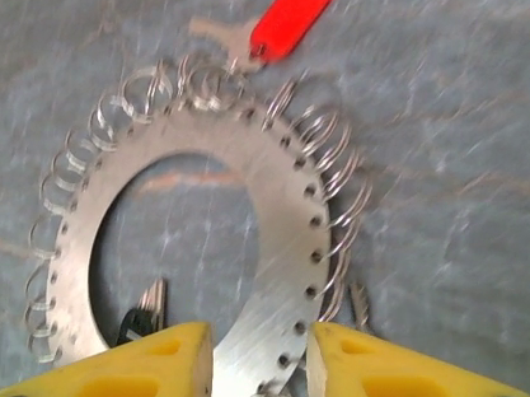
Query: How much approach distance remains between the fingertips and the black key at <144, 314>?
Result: 8.1 cm
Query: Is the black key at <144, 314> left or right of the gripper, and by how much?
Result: 4.6 cm left
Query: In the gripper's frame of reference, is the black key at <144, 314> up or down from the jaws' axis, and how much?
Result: 6.9 cm down
